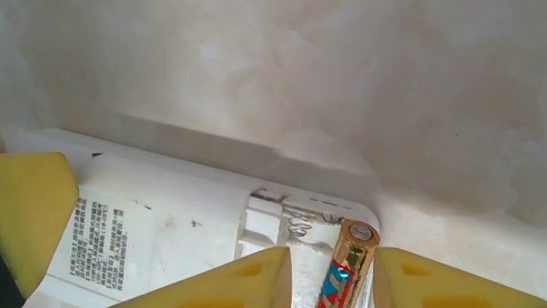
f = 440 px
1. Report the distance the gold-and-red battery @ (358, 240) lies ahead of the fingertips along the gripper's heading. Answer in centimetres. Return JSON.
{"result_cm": 1.8}
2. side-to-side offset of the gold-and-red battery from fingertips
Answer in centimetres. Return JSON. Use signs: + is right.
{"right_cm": 0.7}
